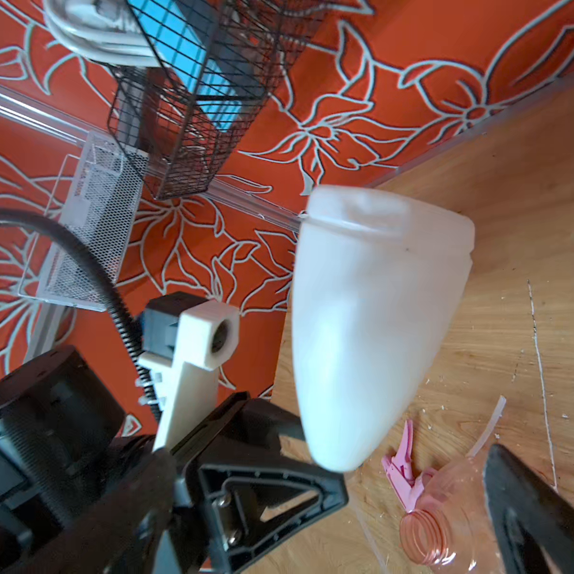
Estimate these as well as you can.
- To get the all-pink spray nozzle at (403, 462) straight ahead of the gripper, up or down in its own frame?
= down
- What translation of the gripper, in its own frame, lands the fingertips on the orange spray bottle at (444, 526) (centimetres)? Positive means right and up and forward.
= (7.2, -13.9, 5.8)
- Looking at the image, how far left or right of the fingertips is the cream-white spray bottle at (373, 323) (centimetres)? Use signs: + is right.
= 1.6
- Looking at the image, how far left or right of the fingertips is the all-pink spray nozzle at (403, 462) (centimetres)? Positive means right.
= 8.1
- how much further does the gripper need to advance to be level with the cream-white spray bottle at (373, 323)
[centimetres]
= 4.8
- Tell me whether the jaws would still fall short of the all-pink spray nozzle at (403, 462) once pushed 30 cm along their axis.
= nope
